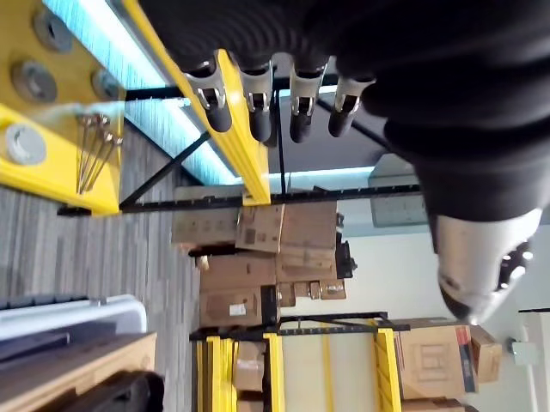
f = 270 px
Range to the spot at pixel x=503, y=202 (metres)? About 0.123 metres from the camera.
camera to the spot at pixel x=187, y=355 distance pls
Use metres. Around 1.401 metres.
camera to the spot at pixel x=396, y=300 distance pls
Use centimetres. Its depth is about 195.0 centimetres.
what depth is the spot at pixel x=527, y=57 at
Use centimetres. Close to 7.2 centimetres.
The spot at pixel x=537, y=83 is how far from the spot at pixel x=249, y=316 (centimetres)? About 158.8 centimetres, straight-line.
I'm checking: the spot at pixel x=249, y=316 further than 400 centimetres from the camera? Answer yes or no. No.
